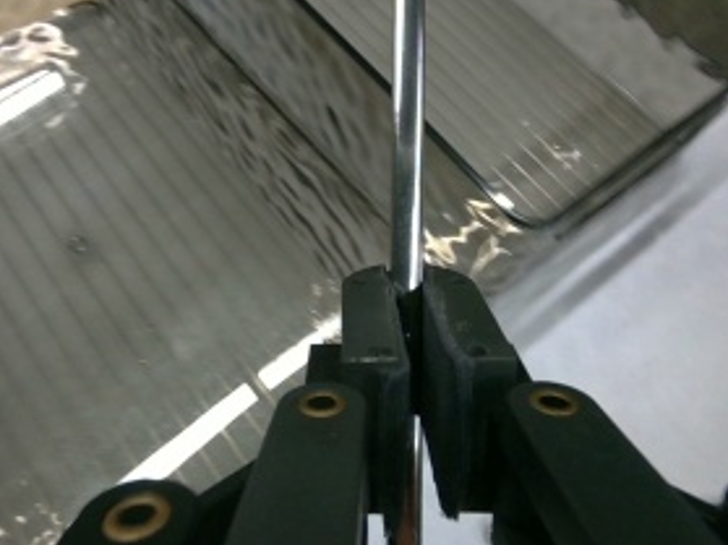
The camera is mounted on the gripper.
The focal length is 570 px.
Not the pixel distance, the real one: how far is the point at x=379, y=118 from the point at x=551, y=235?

about 7.1 cm

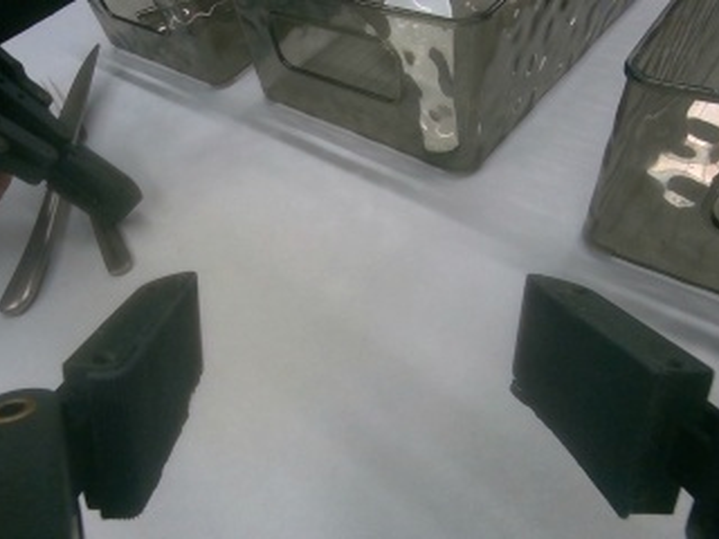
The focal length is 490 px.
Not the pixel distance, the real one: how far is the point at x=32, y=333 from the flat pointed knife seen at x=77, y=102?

about 18.2 cm

